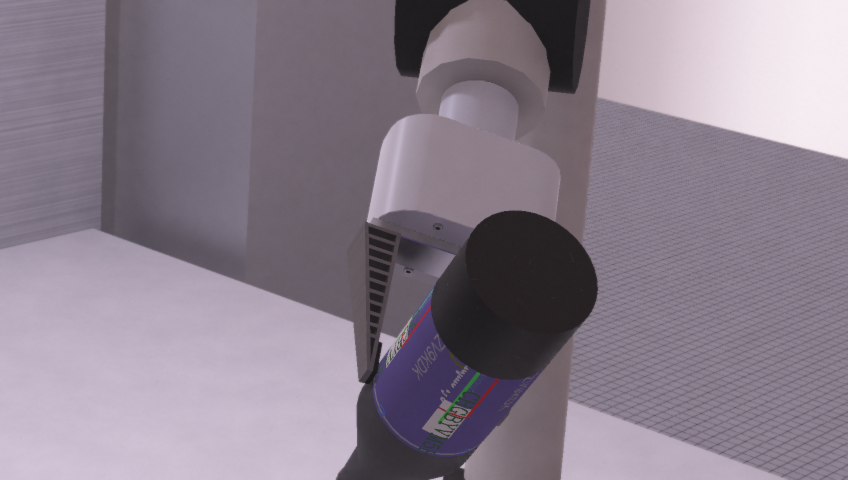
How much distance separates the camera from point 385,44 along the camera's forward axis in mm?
2390

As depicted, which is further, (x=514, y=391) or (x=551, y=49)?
(x=551, y=49)

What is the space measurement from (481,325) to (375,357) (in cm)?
10.4

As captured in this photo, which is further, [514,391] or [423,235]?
[423,235]

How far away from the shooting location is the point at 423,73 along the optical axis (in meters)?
1.031

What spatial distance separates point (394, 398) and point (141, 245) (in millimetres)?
1545

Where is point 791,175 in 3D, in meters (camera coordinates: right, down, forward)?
(1.068, -0.187, 5.874)

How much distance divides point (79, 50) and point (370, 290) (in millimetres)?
1441

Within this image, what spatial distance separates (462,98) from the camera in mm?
1017

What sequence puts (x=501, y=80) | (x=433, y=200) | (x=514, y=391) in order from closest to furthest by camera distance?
(x=514, y=391) → (x=433, y=200) → (x=501, y=80)

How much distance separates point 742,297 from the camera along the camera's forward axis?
4.750 m

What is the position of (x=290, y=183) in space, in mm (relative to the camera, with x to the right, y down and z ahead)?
(-153, -65, 2322)

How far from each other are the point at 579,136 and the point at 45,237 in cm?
116.8

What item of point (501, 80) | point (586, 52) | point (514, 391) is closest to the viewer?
point (514, 391)

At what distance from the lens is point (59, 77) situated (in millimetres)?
2299

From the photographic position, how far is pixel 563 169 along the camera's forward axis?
4.293ft

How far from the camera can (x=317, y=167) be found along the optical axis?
2351 mm

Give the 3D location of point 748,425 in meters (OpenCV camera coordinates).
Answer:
(0.639, 0.365, 3.977)

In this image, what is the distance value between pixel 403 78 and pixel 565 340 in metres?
1.605

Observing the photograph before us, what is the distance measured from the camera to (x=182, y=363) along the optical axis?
1.990 metres

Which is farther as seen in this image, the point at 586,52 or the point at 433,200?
the point at 586,52

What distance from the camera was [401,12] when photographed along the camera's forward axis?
41.23 inches

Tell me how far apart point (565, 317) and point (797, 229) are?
4.594 meters
